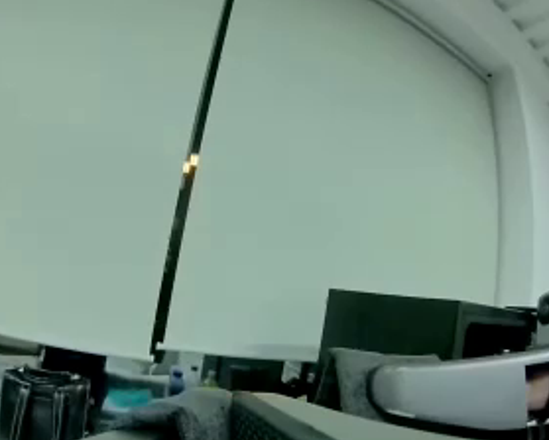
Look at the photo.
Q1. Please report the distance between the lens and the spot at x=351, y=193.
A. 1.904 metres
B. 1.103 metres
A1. B.

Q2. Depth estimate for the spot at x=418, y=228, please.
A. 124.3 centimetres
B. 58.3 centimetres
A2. A.

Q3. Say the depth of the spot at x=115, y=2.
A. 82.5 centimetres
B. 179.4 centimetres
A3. A.

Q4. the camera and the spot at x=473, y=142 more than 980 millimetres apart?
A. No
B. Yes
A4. B.

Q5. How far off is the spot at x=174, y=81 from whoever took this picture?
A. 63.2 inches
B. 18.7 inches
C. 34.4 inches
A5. C.

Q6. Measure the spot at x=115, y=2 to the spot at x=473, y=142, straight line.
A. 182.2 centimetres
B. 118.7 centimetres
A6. A.

